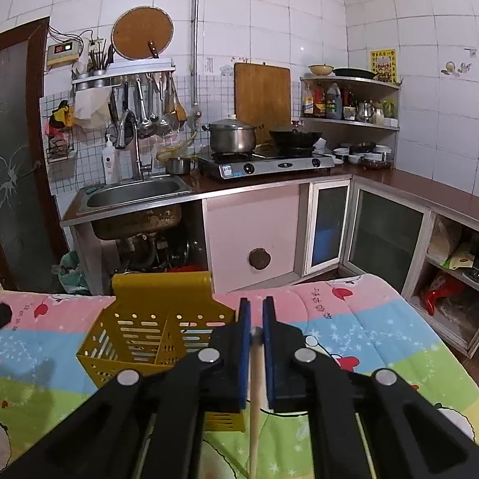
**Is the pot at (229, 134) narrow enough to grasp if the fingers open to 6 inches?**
No.

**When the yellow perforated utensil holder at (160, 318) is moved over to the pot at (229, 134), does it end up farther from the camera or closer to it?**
Farther.

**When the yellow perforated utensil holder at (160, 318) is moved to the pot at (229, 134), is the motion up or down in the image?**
Up.

